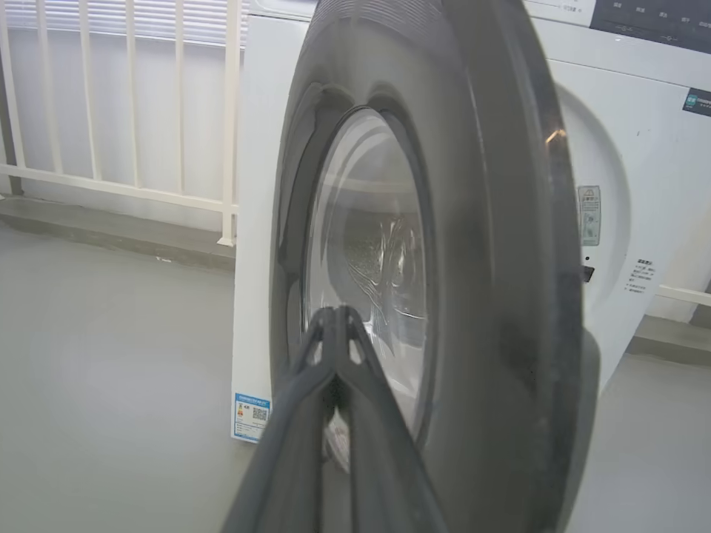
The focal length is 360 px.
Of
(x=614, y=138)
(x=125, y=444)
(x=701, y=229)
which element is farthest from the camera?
(x=701, y=229)

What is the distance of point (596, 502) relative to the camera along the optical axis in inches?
27.68

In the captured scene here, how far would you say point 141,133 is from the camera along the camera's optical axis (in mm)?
1184

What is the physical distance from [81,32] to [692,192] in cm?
153.8

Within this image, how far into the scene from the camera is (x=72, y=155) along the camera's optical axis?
124.2cm

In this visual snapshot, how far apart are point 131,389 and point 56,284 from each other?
58.5cm

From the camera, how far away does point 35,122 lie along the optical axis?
3.915 feet

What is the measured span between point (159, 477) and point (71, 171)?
123.7 cm

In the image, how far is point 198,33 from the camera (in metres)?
1.015

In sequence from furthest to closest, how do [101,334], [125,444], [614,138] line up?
1. [101,334]
2. [125,444]
3. [614,138]

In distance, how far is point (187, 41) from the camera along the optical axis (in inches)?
40.64

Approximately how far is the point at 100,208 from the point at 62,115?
0.365 m

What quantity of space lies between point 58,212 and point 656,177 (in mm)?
1792

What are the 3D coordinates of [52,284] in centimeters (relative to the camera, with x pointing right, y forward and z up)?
(-94.5, 105.8, -5.8)

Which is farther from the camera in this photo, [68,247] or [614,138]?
[68,247]

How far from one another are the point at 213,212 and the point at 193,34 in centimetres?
58.5

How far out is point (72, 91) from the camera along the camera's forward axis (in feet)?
3.713

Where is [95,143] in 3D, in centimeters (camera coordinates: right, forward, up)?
(-92.3, 120.3, 43.6)

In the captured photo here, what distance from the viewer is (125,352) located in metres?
0.849

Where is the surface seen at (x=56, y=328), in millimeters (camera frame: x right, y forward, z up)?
(-778, 884, -163)

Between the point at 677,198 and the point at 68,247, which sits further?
the point at 68,247

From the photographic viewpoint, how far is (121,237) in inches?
49.79
